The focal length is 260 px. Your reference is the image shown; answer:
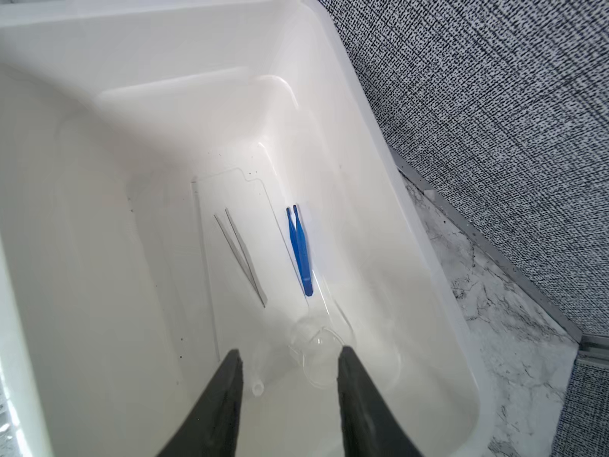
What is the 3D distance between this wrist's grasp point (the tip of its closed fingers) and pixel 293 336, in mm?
228

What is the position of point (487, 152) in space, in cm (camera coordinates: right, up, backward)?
(24.7, 9.7, -36.3)

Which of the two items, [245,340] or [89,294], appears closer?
[89,294]

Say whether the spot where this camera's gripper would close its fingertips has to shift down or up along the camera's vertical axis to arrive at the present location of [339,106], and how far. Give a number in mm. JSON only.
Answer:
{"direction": "up", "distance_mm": 137}

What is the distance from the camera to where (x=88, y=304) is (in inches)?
6.07

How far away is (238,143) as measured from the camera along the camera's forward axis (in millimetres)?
321

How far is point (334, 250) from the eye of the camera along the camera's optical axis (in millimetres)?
277

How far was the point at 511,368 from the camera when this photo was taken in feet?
1.32

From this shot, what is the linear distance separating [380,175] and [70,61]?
221 mm

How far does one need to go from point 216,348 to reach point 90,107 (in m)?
0.24

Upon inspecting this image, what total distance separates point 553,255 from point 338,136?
16.44 inches

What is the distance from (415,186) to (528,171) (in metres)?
0.14

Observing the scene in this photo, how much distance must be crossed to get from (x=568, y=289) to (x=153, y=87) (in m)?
0.63

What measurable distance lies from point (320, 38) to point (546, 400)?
1.815ft

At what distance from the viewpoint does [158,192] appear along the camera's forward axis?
28.9 cm

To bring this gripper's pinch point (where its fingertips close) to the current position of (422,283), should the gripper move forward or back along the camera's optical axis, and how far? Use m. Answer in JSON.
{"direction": "forward", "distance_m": 0.092}

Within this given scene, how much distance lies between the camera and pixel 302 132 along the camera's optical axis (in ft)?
0.85

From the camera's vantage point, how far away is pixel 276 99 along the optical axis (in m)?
0.27

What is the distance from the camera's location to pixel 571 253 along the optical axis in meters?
0.40

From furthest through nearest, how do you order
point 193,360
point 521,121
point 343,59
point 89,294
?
point 521,121 > point 193,360 > point 343,59 > point 89,294

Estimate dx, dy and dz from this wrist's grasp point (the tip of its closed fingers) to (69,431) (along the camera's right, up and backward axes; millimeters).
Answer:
(-102, -42, -19)

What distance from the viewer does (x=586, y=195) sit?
1.095 ft

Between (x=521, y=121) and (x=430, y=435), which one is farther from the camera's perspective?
(x=521, y=121)

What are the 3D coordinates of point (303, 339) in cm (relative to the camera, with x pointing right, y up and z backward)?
(-0.3, -12.5, -31.4)

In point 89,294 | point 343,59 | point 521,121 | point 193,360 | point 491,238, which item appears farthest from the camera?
point 491,238

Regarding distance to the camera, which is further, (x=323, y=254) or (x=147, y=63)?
(x=323, y=254)

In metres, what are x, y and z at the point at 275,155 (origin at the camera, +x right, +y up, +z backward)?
(-0.040, 0.091, -0.334)
